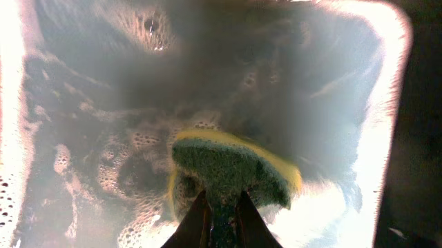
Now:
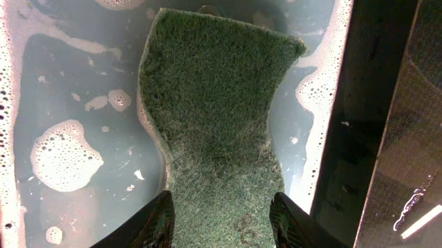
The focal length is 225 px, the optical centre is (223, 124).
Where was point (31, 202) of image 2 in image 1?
out of view
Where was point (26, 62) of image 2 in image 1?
[33, 164]
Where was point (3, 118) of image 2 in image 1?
[1, 224]
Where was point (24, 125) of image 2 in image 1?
[23, 232]
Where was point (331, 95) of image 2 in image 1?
[375, 192]
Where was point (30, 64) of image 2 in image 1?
[37, 166]
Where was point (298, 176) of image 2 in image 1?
out of view
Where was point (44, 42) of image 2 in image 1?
[53, 143]
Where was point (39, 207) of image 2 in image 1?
out of view
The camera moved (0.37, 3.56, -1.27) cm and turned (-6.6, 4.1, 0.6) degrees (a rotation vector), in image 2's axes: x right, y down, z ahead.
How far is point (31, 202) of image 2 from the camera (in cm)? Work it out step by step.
Same point in image 1: out of view, so can't triangulate
Depth by eye ≈ 11.4 cm
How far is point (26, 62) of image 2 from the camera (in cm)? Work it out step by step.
Same point in image 1: (33, 164)
Lens distortion: small
Without the rotation = (33, 164) rotated by (6.6, -4.1, -0.6) degrees = (7, 142)
Disparity in y = 142 - 62 = 80 px
Pixels from centre = 142 - 124 = 18 px
Depth = (focal length · move down - pixels from centre · move ahead) / disparity = (225 · 3.56 - 18 · (-1.27)) / 80 = (801 - (-22.86)) / 80 = 823.86 / 80 = 10.3 cm
